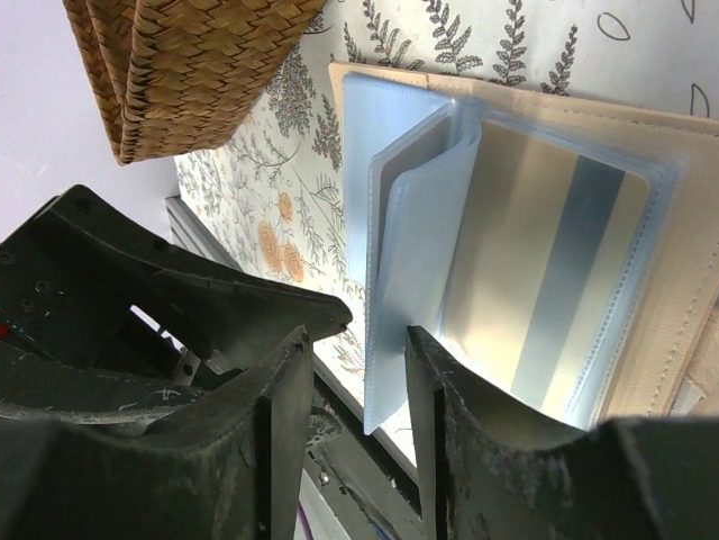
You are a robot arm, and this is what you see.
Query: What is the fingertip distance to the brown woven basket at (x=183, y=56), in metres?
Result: 0.155 metres from the fingertips.
